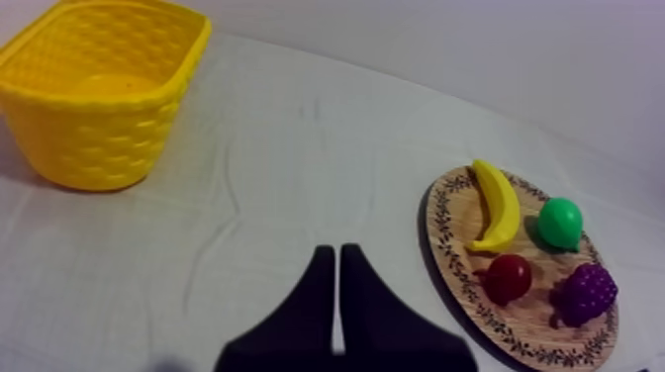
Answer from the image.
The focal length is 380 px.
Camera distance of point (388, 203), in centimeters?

~43.6 cm

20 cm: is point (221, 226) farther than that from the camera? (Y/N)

Y

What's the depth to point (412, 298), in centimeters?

~34.5 cm

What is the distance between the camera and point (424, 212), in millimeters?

~444 mm

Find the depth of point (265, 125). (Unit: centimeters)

~46.4 cm

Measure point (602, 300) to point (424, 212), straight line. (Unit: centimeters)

~24.9 cm

